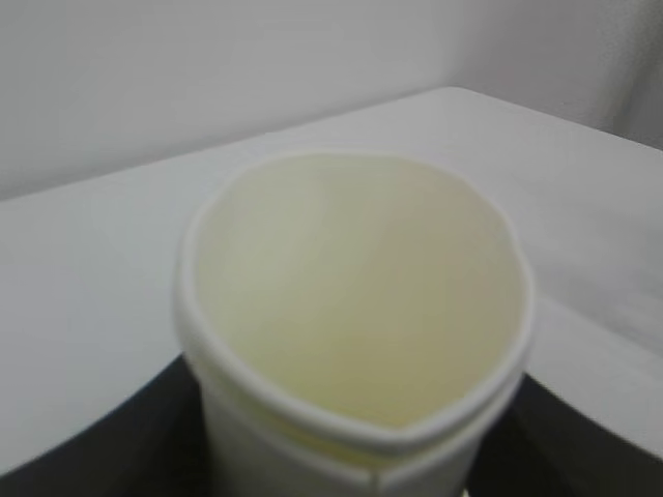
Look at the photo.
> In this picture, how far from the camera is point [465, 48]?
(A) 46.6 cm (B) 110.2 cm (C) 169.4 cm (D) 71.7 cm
D
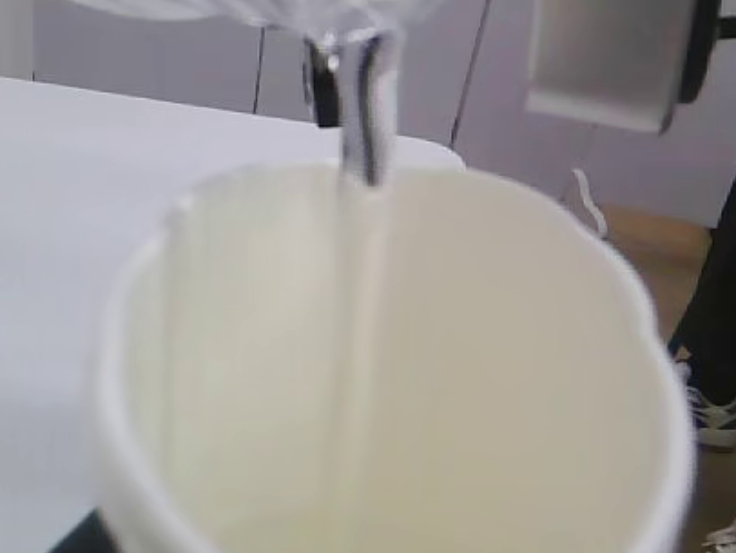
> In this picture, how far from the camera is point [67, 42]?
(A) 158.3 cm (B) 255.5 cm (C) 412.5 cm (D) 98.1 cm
A
